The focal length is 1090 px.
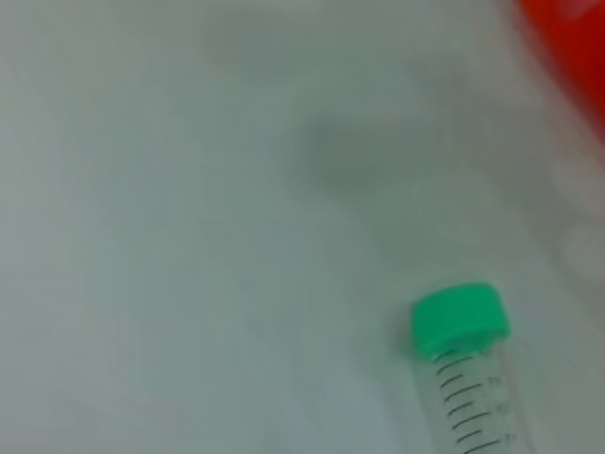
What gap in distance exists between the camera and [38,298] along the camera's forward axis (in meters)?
0.217

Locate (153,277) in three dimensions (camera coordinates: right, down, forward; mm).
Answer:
(-30, 10, 225)

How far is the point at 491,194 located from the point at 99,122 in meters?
0.090

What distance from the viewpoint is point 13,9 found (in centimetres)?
24.4

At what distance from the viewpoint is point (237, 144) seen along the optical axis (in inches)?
9.60

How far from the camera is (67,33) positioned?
24.5cm

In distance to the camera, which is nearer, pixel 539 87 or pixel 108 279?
pixel 108 279

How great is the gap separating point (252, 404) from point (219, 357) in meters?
0.011

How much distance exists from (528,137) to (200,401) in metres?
0.107

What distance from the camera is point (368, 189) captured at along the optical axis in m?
0.248

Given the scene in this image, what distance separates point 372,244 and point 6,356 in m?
0.080

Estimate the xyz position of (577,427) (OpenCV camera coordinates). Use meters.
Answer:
(0.060, 0.044, 0.235)

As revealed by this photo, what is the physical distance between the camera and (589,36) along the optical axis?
10.82 inches

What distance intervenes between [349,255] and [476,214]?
0.035 meters

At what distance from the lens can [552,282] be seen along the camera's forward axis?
25.0 cm

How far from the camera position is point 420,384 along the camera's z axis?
0.230 m

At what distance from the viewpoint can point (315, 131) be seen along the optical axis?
251 mm

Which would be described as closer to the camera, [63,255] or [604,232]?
[63,255]

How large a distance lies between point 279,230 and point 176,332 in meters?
0.033

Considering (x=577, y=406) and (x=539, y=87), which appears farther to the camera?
(x=539, y=87)

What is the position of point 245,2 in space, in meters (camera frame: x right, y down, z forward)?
(-0.013, -0.053, 0.261)
